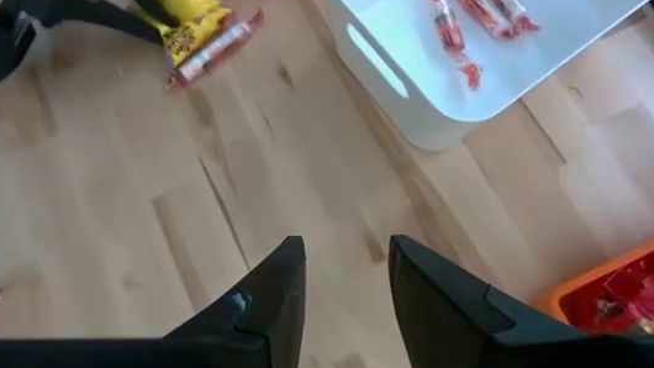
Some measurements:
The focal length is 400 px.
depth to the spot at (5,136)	0.296 m
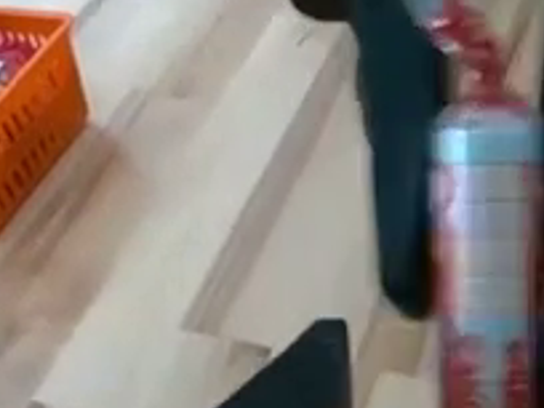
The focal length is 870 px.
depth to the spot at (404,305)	0.100 m
